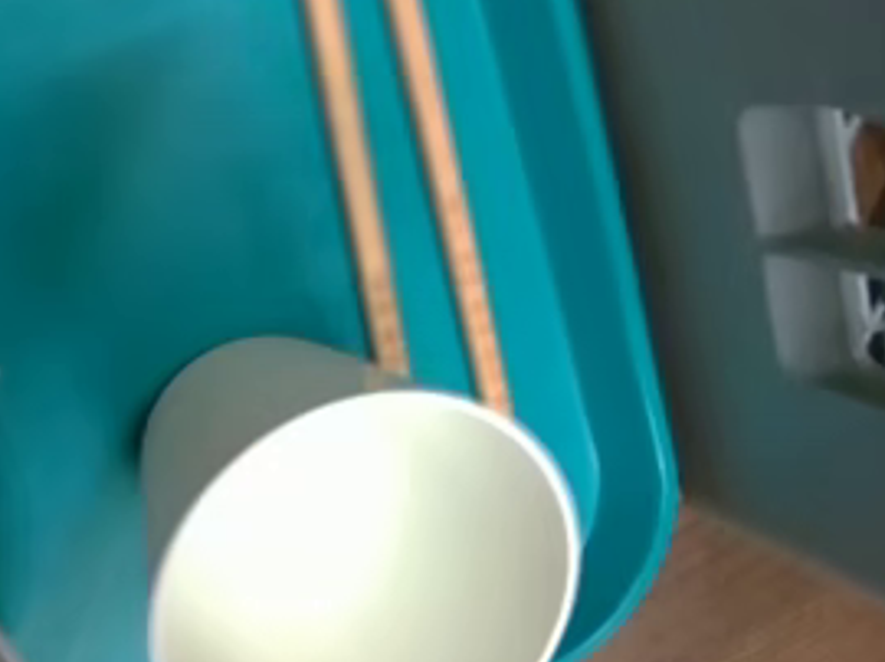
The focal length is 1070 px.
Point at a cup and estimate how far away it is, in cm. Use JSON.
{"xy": [362, 516], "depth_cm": 21.2}
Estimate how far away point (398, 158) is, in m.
0.243
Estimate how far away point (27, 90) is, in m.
0.211
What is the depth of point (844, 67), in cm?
18.4
